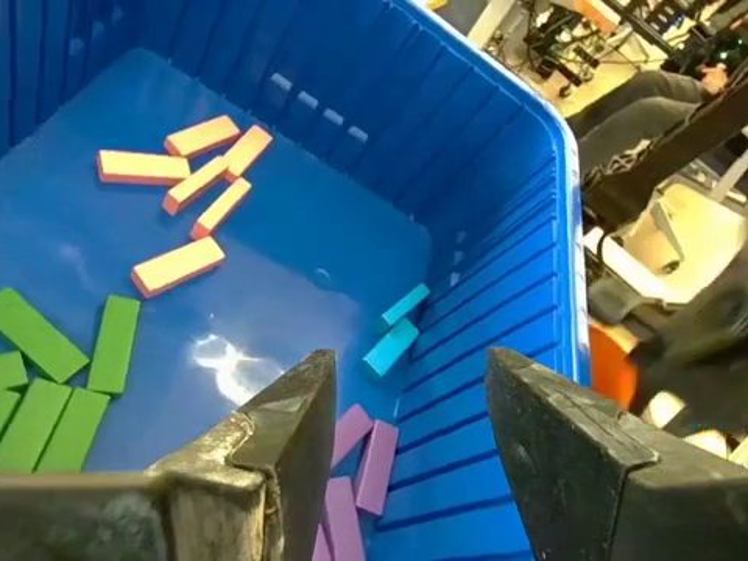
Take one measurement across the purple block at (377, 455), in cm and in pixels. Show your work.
Real size ~ 5.8 cm
Opposite edges: (366, 511), (384, 422)
Apparent size = sqrt((384 - 366)**2 + (511 - 422)**2) = 91 px
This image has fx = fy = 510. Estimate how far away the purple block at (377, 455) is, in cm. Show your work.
Distance from the camera = focal length * real size / apparent size = 510 * 5.8 / 91 = 32.5 cm
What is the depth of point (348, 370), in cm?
36.0
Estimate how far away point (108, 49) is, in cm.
36.5
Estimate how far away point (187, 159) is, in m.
0.369
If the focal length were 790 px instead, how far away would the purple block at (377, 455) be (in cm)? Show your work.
Distance from the camera = focal length * real size / apparent size = 790 * 5.8 / 91 = 50.4 cm
